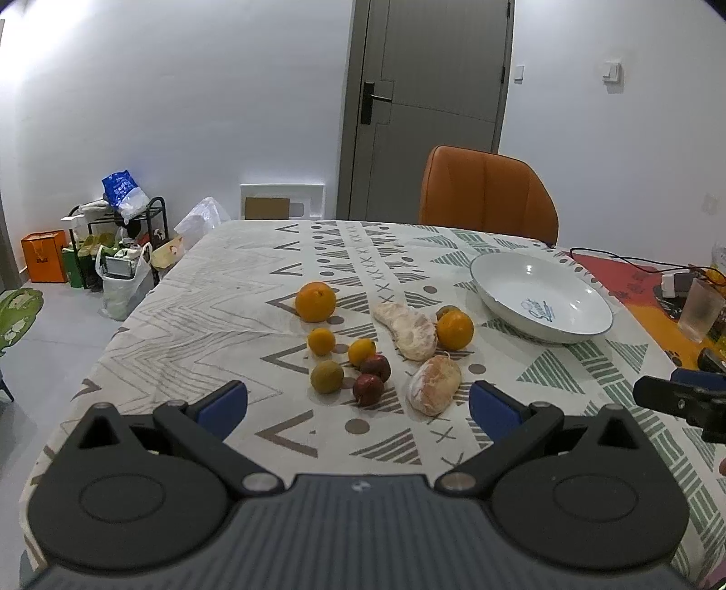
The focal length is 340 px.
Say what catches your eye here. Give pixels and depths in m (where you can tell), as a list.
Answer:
- orange chair (488, 195): 0.929 m
- greenish fruit (326, 376): 0.267 m
- glass (701, 311)
- empty white plate (585, 317): 0.390 m
- rack (164, 218): 1.689 m

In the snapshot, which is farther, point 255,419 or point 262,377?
point 262,377

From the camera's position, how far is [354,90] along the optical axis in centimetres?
151.1

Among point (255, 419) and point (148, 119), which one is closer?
point (255, 419)

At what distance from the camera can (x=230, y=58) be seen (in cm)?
132.1

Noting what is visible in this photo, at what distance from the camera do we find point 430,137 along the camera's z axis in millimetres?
1684

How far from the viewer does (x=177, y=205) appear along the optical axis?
1.698m

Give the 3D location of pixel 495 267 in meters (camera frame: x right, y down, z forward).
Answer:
(0.196, -0.051, 0.461)

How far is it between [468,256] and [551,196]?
3.681 feet

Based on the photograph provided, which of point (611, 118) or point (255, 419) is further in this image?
point (611, 118)

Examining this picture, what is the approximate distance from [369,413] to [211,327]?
0.185 metres

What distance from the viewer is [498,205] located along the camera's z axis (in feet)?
3.072

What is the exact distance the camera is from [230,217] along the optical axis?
1780 mm

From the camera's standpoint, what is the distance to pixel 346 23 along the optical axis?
4.266ft

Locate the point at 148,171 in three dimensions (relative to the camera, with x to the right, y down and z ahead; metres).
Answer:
(-1.225, -0.762, 1.561)

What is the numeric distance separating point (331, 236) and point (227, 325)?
28.5 centimetres

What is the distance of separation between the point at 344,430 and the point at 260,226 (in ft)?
1.495

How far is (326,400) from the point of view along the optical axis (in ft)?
0.868
